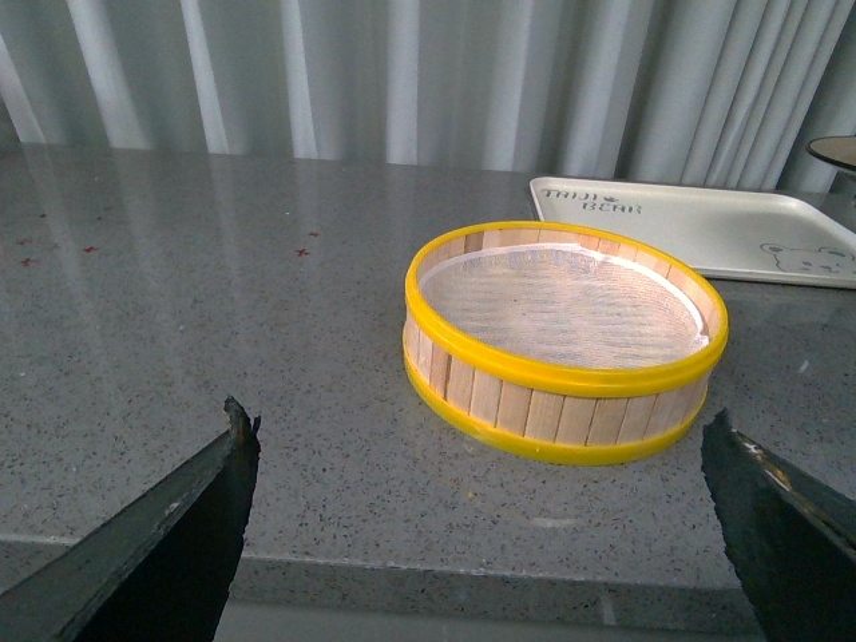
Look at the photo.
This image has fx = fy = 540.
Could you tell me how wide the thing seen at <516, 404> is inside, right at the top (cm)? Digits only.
21.2
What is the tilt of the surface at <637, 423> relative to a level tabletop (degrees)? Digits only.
88
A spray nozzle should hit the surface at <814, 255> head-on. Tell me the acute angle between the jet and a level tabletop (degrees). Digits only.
86
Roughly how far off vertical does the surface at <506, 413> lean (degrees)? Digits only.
1
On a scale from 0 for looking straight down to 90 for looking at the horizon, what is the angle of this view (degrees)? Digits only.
58
